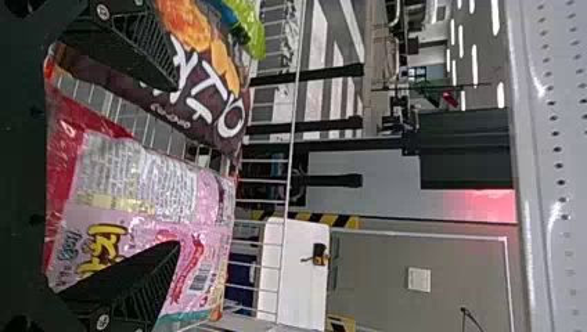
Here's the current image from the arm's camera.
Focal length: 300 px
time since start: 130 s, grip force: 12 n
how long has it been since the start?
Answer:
it's been 130 s since the start.
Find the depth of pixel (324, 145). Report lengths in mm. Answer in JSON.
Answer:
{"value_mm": 1404}
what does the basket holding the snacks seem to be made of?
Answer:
it looks like it's made of thin metal wire.
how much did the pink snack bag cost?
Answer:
i can't tell what it cost from the photo.
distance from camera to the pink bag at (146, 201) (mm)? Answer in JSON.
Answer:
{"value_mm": 229}
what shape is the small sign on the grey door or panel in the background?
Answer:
a rectangle
